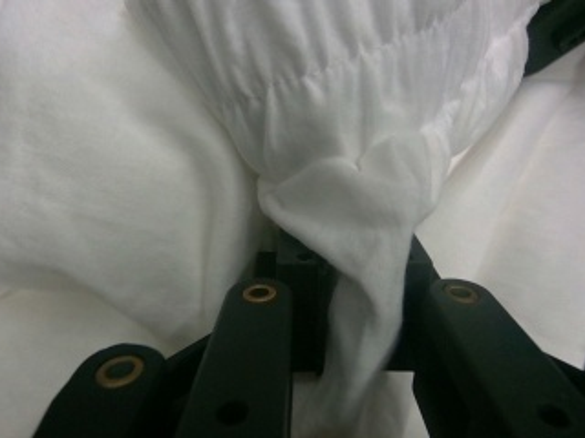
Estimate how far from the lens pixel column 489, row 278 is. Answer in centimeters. I'd say 14.2 centimeters.
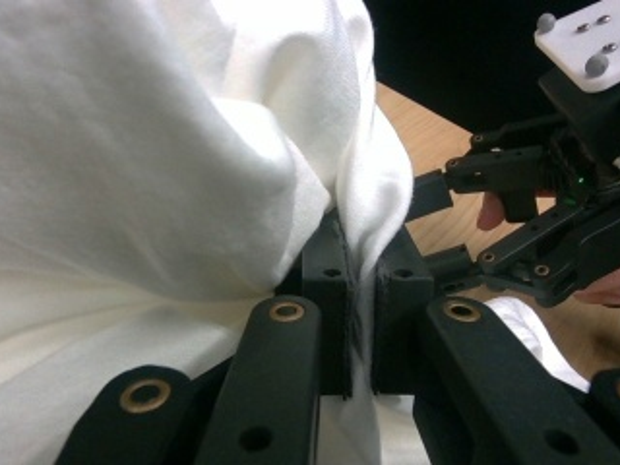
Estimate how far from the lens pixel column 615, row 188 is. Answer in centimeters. I'd say 17.1 centimeters.
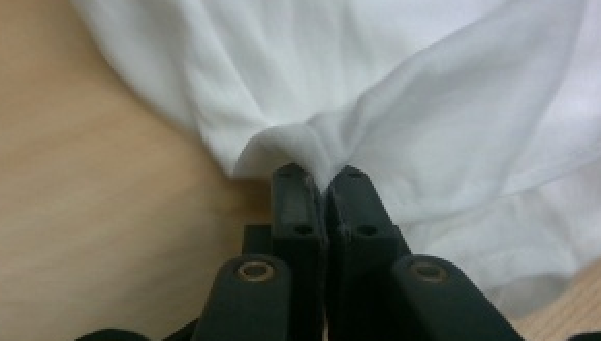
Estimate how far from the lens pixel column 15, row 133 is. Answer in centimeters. I'd say 13.7 centimeters.
